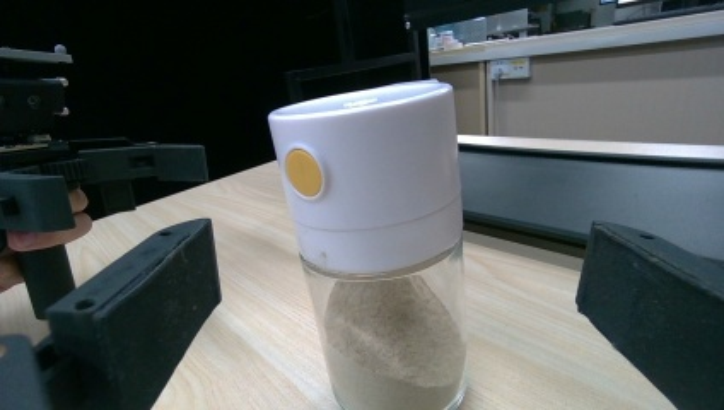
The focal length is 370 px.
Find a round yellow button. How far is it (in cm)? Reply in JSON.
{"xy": [303, 166], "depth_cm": 10.6}
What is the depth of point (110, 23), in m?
1.073
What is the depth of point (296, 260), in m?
0.298
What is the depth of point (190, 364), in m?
0.203
